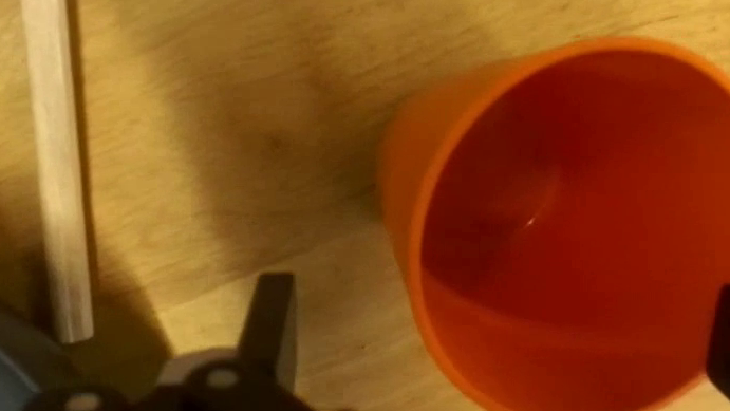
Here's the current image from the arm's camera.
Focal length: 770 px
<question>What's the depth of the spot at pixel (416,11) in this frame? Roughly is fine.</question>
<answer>It's about 22cm away.</answer>
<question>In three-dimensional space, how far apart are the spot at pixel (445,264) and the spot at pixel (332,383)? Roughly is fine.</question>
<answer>Best guess: 5cm.</answer>
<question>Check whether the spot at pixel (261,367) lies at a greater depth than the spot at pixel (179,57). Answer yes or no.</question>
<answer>No</answer>
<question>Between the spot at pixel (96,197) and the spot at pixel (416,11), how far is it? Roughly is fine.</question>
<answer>It's about 11cm.</answer>
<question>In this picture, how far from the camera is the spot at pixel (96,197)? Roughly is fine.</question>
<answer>Looks like 23cm.</answer>
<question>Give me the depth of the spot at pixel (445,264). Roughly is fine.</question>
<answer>About 23cm from the camera.</answer>
